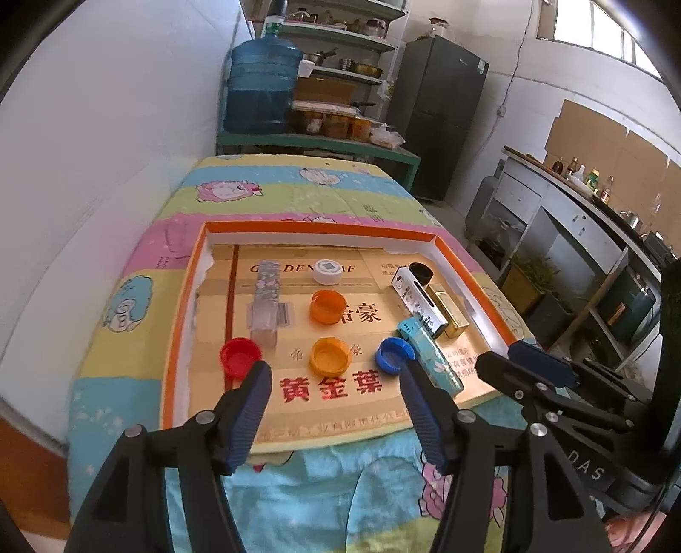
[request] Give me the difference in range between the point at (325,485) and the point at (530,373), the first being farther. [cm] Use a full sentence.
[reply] The difference in camera distance, the point at (325,485) minus the point at (530,373), is 2.1 cm.
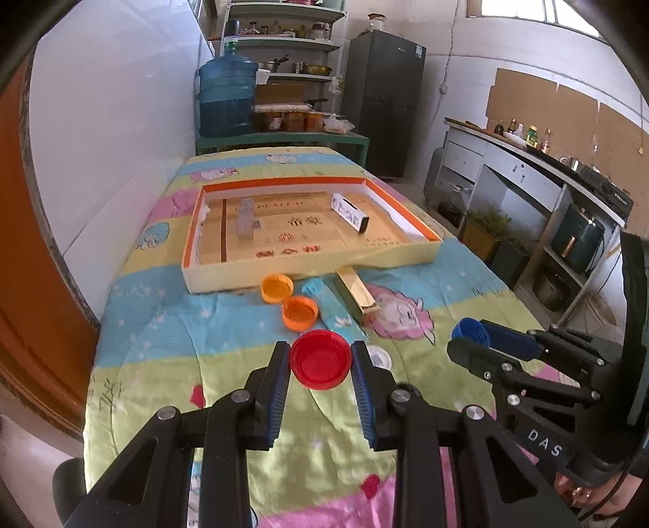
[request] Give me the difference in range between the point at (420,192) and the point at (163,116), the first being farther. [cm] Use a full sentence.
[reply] The difference in camera distance, the point at (420,192) minus the point at (163,116), is 173.0 cm.
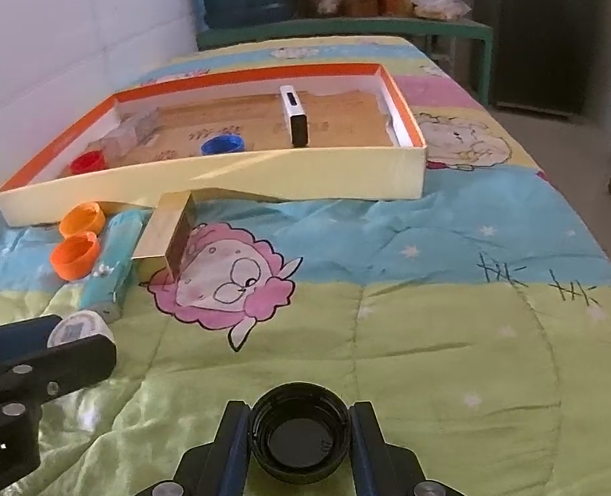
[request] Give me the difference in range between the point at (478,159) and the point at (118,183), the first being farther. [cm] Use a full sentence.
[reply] The difference in camera distance, the point at (478,159) minus the point at (118,183), is 4.4 cm.
